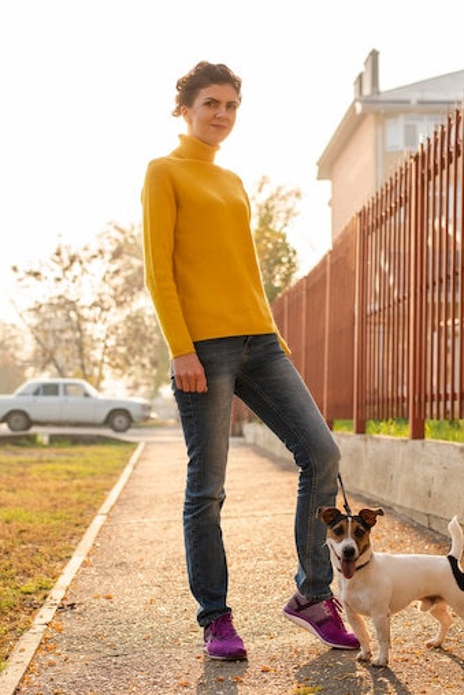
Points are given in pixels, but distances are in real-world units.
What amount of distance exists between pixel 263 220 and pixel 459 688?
1324 inches

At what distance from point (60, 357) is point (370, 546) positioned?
195 feet

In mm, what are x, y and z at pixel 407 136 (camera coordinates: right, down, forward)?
(6177, -7456, 38388)

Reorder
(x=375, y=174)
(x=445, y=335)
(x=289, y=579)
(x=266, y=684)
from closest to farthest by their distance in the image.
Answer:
1. (x=266, y=684)
2. (x=289, y=579)
3. (x=445, y=335)
4. (x=375, y=174)

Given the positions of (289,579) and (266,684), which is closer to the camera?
(266,684)

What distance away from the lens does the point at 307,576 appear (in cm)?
436

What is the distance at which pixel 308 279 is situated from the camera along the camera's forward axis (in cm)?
1477

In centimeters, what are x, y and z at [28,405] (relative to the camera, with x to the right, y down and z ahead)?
(-615, 175, 3297)

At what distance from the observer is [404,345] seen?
854 cm

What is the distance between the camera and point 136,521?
29.5 ft

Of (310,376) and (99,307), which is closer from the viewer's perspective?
(310,376)

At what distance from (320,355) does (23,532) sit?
225 inches

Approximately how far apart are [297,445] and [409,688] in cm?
104

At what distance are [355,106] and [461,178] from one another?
108 feet

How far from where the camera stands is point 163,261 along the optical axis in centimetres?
418

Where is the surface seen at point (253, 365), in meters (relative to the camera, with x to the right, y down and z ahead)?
(0.09, 0.07, 4.34)

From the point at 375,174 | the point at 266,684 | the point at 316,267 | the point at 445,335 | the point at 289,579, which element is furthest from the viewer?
the point at 375,174

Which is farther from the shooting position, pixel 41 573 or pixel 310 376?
pixel 310 376

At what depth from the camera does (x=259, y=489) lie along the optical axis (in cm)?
1132

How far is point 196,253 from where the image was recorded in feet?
14.0

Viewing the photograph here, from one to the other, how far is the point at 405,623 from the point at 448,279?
3.07 metres

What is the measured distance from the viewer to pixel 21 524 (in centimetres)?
883

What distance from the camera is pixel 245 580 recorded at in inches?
237
